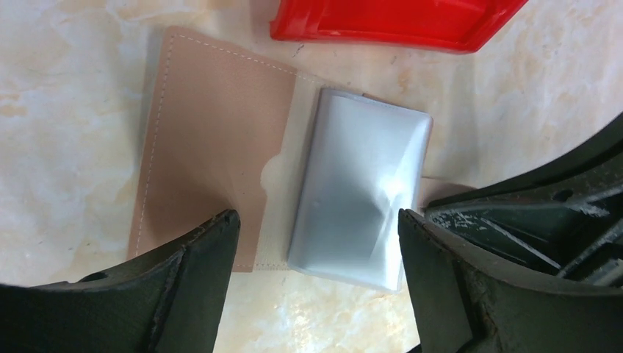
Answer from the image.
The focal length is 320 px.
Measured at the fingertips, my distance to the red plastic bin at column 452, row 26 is 0.11 m.
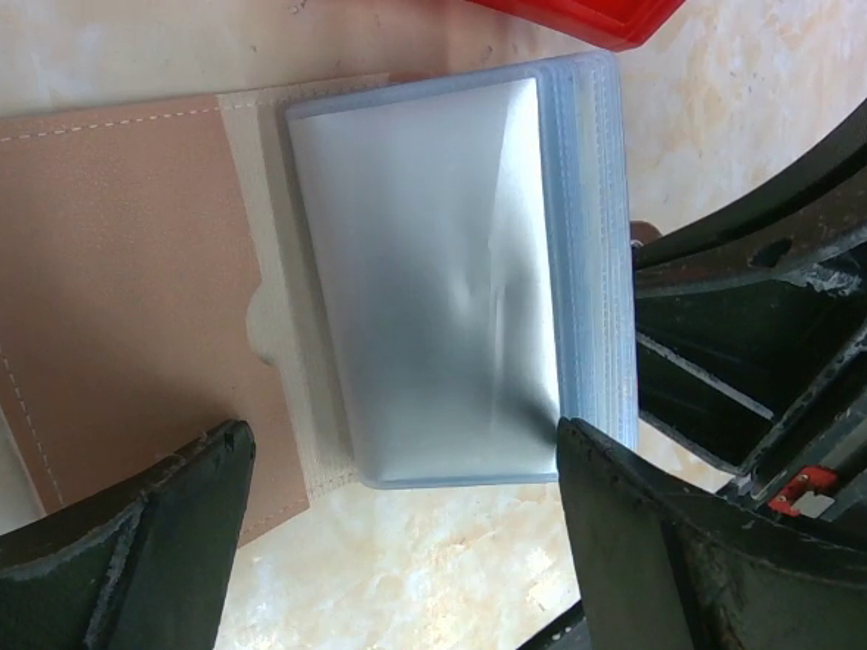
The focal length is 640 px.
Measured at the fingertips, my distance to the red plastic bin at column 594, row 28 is 0.12 m.
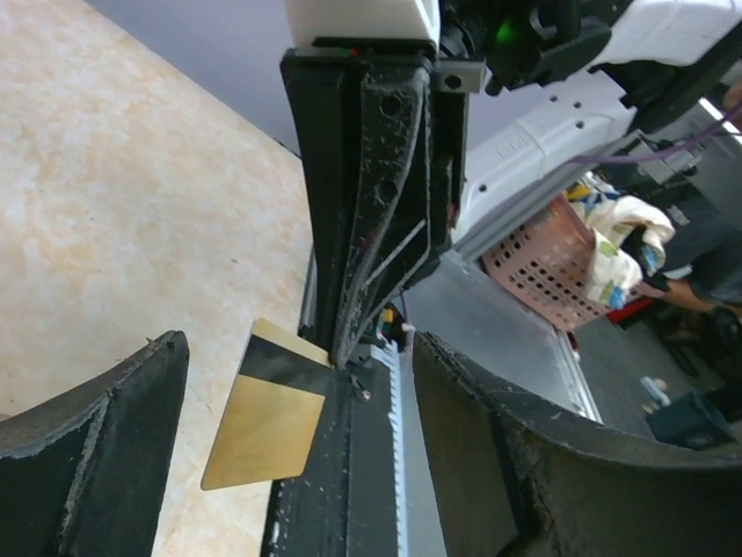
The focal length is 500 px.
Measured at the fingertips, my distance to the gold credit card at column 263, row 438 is 0.04 m.
